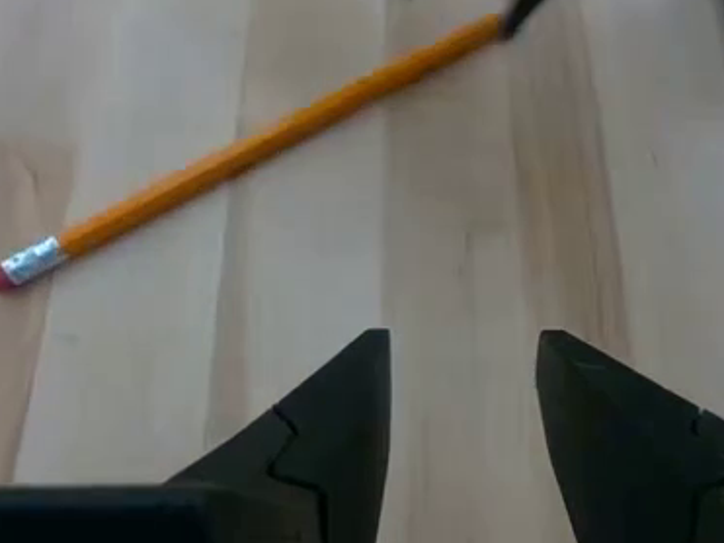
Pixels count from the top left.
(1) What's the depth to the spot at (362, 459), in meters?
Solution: About 0.076 meters.
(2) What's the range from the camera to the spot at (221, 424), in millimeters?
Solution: The spot at (221, 424) sits about 171 millimeters away.
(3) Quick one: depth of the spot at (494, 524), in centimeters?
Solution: Estimated at 17.4 centimeters.
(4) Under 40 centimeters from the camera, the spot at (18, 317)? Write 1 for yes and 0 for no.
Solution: 1
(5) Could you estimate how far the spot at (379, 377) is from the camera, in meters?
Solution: The depth is 0.087 meters.
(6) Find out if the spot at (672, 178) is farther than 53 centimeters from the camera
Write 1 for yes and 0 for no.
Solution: 0
